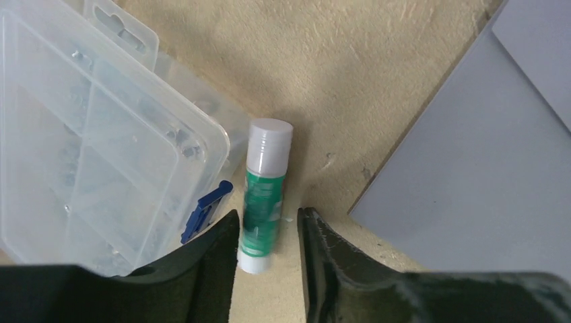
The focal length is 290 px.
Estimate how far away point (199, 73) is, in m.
0.150
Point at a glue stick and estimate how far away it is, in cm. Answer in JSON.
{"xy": [270, 130], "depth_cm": 12.3}
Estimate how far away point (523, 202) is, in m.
0.110
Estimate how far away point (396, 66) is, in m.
0.113
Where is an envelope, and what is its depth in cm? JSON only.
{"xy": [464, 201], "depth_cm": 11.9}
